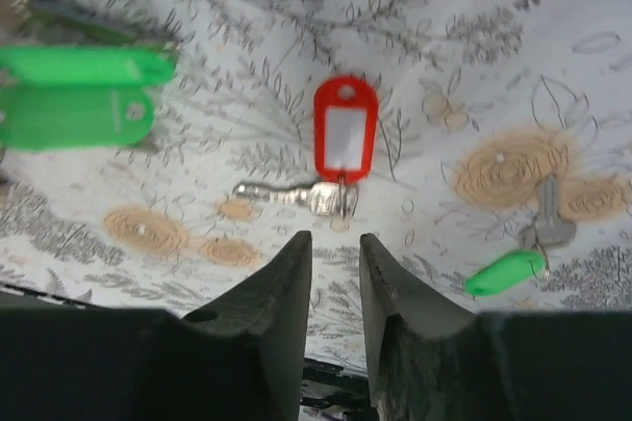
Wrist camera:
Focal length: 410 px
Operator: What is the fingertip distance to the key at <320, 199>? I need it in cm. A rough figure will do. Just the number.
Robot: 3
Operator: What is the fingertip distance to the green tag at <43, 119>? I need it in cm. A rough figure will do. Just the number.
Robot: 10
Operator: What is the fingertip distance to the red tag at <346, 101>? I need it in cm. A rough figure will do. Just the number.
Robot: 5
